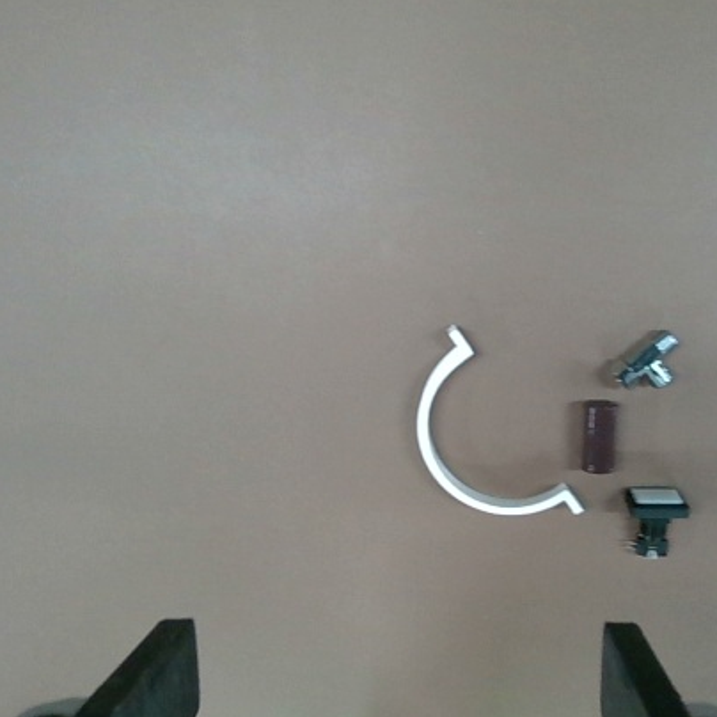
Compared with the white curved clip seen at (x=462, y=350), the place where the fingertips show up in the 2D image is lower.
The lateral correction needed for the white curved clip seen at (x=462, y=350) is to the right.
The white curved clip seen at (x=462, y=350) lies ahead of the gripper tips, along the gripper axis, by 0.43 metres.
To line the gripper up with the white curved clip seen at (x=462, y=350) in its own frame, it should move 0.03 metres right and 0.07 metres up.
